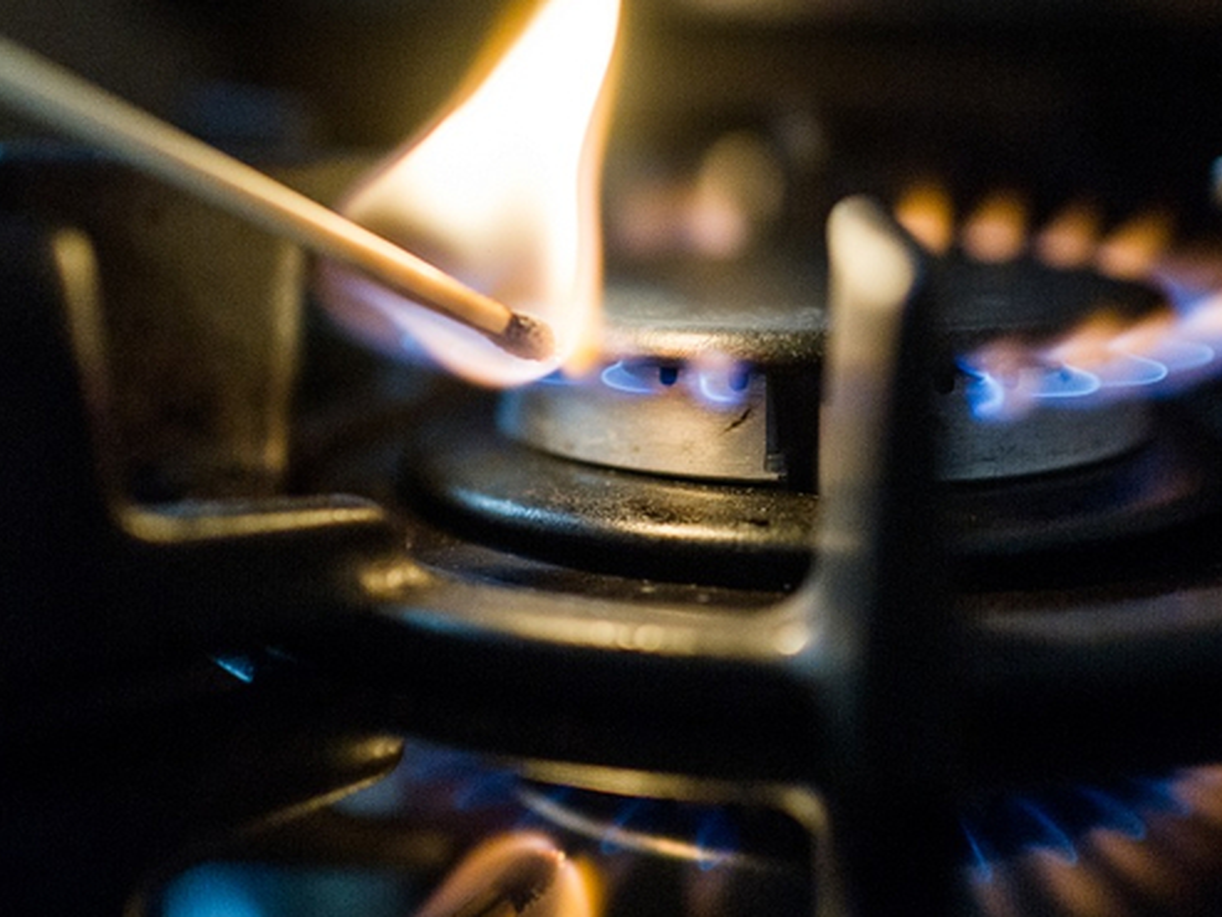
Using depth, how far is the burner cap seen at (x=764, y=375) from the spot at (x=561, y=717)? Give it in centimetres.
Answer:
3.6
what's the real distance the spot at (x=1044, y=692) to the gas burner seen at (x=757, y=432)
Give it in centimetres.
Answer:
3.9
Estimate how far from the lens the burner cap seen at (x=764, y=375) is. Give it in centimetres.
Answer:
15.6
What's the range from the camera to the burner ring seen at (x=767, y=516)? Give it in centimetres.
Answer:
15.2
How far off is the spot at (x=343, y=601) from whoever took this picture? Give it in centimetres.
Answer:
14.2
Please compare the spot at (x=1044, y=692) and the gas burner seen at (x=757, y=432) and say which is nearer to the camera.
Answer:
spot at (x=1044, y=692)
Is the separation between the spot at (x=863, y=544) and the camera under 20 centimetres? Return a boolean.
Answer:
true
